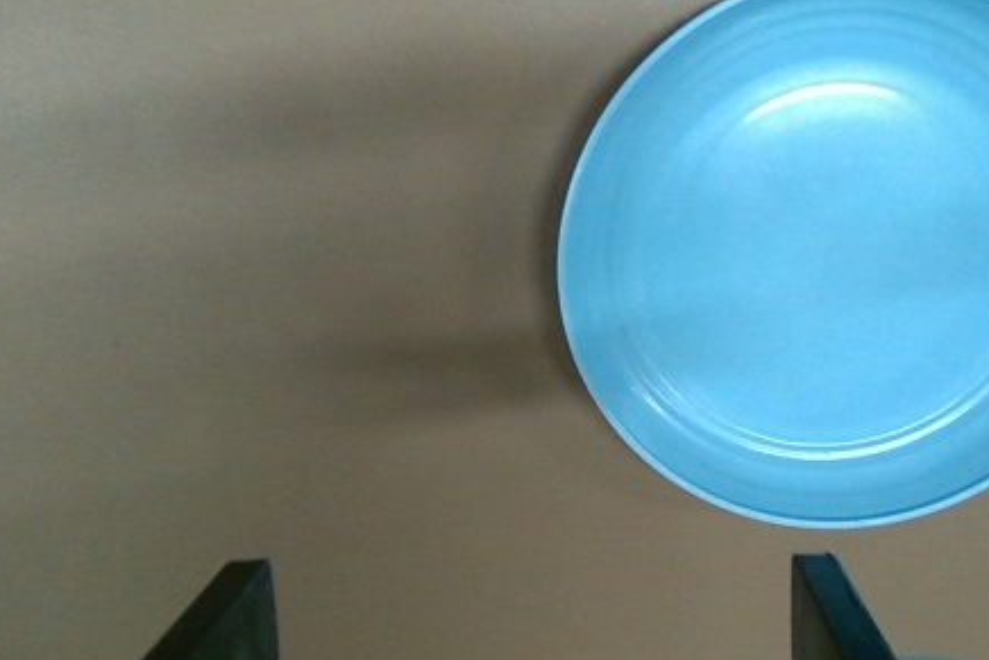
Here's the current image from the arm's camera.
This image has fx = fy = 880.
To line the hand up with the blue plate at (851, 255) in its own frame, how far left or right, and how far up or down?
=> Go 4.1 inches right and 1.6 inches up.
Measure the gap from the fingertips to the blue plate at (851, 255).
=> The gap is 7.4 inches.
